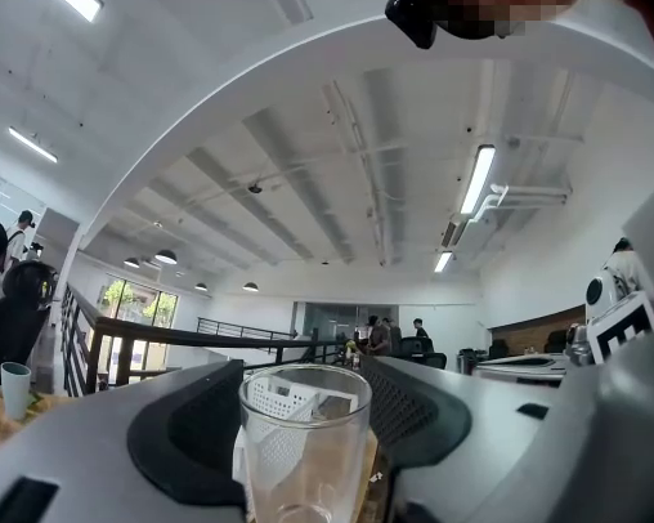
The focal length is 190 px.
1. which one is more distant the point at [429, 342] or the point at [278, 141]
the point at [278, 141]
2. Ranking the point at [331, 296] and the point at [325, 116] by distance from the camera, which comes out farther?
the point at [331, 296]
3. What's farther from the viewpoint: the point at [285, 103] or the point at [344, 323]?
the point at [344, 323]
